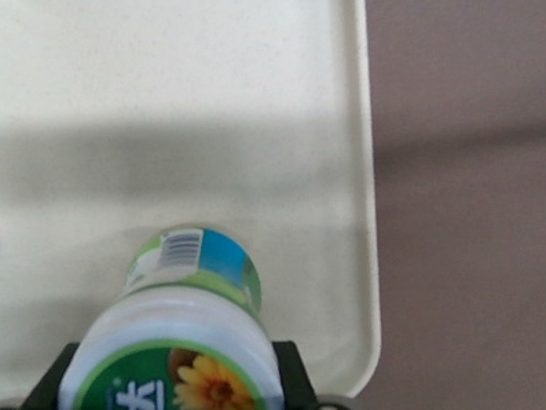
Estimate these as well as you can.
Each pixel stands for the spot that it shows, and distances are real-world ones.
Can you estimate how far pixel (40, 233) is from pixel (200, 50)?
About 9.6 centimeters.
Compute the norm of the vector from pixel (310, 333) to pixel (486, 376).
Somewhere around 8.0 centimeters.
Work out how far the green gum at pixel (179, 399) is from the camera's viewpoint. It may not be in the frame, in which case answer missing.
I'd estimate 12.0 centimeters.
